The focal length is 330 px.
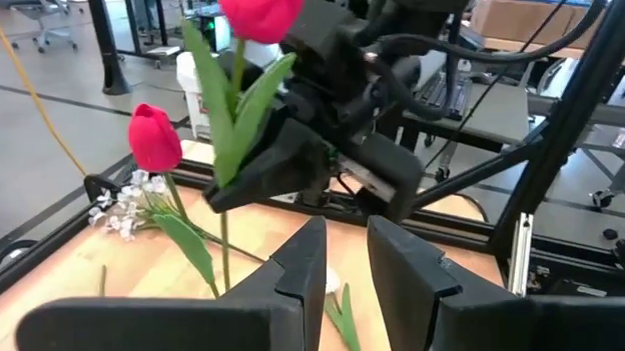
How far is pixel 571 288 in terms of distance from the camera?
0.612m

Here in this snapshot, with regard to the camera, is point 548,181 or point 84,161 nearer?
point 548,181

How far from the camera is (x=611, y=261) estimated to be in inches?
24.16

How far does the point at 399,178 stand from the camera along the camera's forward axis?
0.185 metres

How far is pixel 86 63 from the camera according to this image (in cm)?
380.8

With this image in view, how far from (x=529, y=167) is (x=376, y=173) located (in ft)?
1.485

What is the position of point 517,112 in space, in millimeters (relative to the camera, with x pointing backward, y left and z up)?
(-1135, -726, 224)

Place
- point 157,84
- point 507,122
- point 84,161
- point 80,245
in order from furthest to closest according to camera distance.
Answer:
point 157,84, point 84,161, point 507,122, point 80,245

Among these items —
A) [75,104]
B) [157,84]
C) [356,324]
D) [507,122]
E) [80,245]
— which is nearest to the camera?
[356,324]

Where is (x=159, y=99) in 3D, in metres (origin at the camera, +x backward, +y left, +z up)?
(-3.127, 1.467, 0.731)

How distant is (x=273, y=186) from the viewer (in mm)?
224

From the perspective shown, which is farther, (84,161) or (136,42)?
(136,42)

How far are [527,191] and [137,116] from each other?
0.581m

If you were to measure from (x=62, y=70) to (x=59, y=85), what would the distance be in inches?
19.10

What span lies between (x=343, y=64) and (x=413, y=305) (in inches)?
6.20

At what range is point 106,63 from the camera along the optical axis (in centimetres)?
301.7

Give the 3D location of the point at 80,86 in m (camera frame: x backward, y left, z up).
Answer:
(-3.255, 2.324, 0.894)

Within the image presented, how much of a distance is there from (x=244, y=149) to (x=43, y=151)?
9.084 feet

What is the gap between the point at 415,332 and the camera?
0.226 ft

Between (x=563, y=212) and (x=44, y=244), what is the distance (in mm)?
2732

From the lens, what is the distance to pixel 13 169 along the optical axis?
2.073m

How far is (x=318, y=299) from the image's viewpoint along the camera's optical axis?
76mm

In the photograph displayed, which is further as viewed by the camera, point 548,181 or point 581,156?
point 581,156
